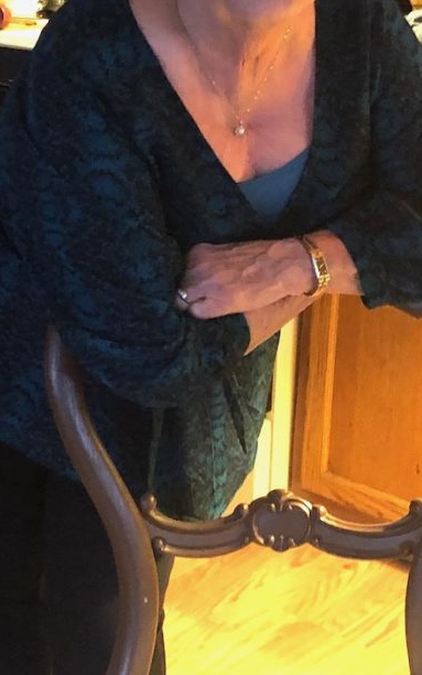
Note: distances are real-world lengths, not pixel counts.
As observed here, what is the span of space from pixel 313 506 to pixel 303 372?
114 cm

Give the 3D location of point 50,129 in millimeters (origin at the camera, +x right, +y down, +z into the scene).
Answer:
(-138, -178, 964)

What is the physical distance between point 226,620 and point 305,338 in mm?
519

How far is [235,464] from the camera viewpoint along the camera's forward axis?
1.22 metres

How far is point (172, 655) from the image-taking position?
1.85 meters

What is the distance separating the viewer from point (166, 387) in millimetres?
991

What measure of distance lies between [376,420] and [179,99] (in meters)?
1.14

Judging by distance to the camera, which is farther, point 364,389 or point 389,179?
point 364,389

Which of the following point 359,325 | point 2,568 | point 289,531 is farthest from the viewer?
point 359,325

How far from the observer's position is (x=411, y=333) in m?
1.95

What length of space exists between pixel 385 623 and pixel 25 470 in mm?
978

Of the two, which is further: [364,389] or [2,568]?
[364,389]

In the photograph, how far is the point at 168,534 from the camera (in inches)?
38.9

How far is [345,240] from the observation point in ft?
3.33

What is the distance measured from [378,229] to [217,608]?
1.14 metres

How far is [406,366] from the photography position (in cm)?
197

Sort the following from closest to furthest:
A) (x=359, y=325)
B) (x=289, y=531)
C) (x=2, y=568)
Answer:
(x=289, y=531)
(x=2, y=568)
(x=359, y=325)

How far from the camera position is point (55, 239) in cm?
97

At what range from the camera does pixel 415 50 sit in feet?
3.54

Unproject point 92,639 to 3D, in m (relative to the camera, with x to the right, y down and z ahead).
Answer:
(-0.13, 0.33, 1.28)

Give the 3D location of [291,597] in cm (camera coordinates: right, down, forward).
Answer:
(14, 45, 203)

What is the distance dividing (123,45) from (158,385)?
11.8 inches
